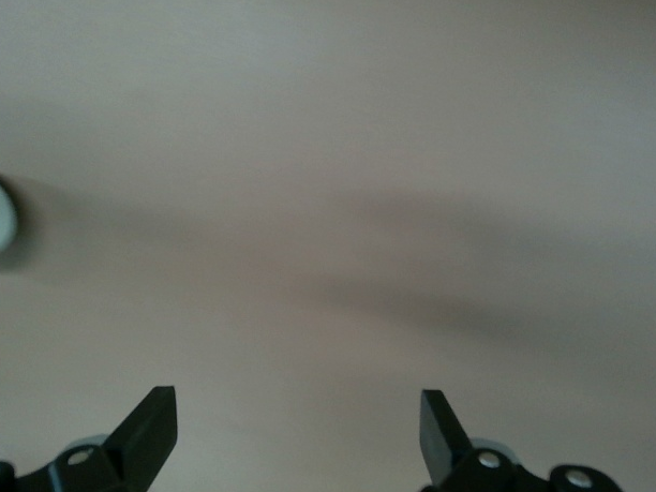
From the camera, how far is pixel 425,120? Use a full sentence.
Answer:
From where the picture was taken, pixel 425,120 is about 0.392 metres away.
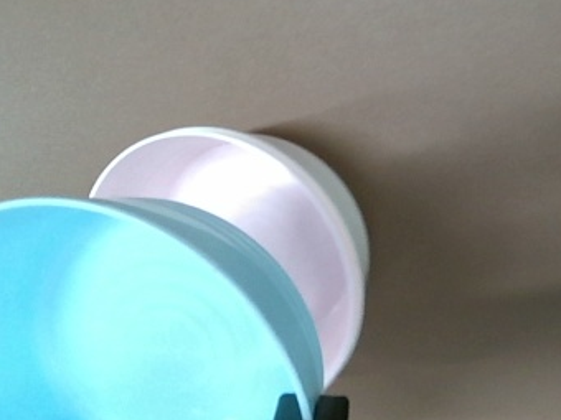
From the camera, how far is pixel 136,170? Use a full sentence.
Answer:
From where the picture was taken, pixel 136,170 is about 0.272 metres away.
